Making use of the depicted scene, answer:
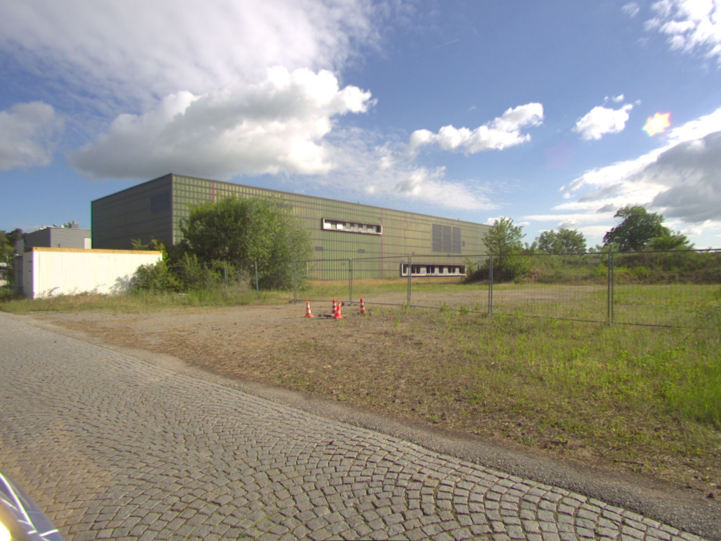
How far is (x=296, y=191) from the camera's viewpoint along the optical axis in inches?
2018

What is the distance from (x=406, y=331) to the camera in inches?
393

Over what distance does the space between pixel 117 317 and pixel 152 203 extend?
1266 inches

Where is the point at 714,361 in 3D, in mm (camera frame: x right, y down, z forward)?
(4932, 1234, 6178)

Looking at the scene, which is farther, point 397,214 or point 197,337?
point 397,214

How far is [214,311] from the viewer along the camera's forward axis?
16614mm

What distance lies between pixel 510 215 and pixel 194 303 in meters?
43.6

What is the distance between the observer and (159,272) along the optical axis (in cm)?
2571

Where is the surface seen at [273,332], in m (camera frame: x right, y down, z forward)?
(-2.06, 1.43, 10.73)

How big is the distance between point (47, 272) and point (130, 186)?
28.0 meters

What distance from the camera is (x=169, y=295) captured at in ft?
79.0

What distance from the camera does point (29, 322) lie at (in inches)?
547

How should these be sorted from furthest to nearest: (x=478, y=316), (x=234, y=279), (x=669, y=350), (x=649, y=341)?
1. (x=234, y=279)
2. (x=478, y=316)
3. (x=649, y=341)
4. (x=669, y=350)

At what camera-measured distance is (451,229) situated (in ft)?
247

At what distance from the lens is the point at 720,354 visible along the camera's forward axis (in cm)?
664

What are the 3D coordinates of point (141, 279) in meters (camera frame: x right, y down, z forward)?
(-12.21, 0.51, 25.38)

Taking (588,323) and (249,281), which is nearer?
(588,323)

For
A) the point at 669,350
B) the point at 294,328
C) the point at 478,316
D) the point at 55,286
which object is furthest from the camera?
the point at 55,286

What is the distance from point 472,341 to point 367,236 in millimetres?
51689

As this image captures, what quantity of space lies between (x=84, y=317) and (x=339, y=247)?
41.6m

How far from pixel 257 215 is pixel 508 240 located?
33.2m

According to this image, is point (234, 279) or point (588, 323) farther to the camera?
point (234, 279)

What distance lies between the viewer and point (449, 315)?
12500mm
